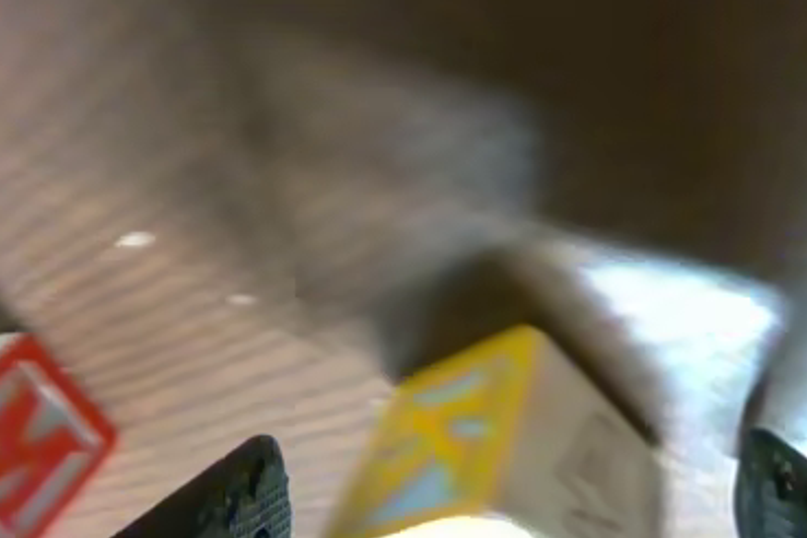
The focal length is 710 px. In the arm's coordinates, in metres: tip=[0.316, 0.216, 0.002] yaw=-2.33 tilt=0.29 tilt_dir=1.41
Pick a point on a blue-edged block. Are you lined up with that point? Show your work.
Blue-edged block: pixel (506, 477)
Spot straight below the gripper: (497, 493)
Gap right in the image ≈ 0.003 m
Gap up in the image ≈ 0.018 m
Image right, in the arm's axes = (cos(yaw), sin(yaw)) = (cos(-2.33), sin(-2.33)) = (-0.688, -0.725)
Image up, in the arm's axes = (-sin(yaw), cos(yaw)) = (0.725, -0.688)
Move = gap right · image right + gap up · image up = 0.003 · (-0.688, -0.725) + 0.018 · (0.725, -0.688) = (0.011, -0.015) m
Goal = tip + move = (0.316, 0.216) + (0.011, -0.015) = (0.327, 0.201) m
Distance to move = √(0.011² + (-0.015)²) = 0.019 m
Lined up (within 0.02 m)? 0.019 < 0.02, so yes
